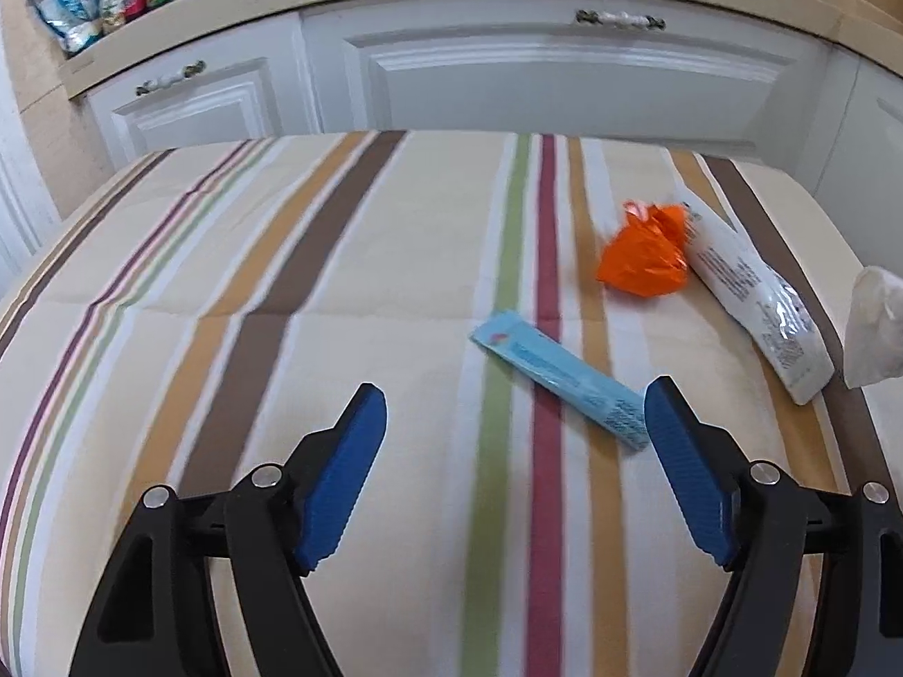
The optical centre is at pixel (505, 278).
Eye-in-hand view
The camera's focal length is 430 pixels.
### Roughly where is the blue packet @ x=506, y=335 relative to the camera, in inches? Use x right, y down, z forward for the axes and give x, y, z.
(-0.1, 0.9, 7.1)

